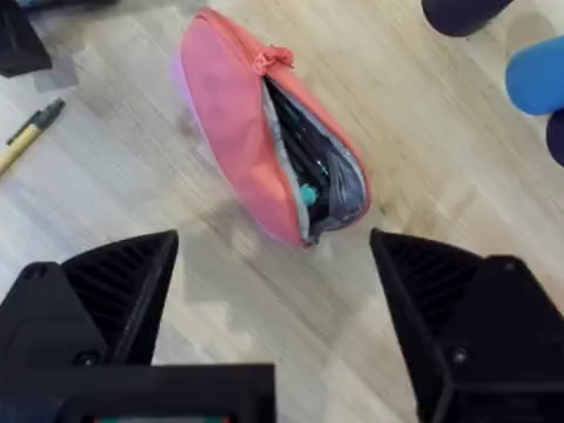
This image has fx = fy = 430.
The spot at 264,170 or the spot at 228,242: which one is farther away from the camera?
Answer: the spot at 228,242
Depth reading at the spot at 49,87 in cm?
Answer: 40.0 centimetres
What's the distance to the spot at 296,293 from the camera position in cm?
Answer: 43.9 centimetres
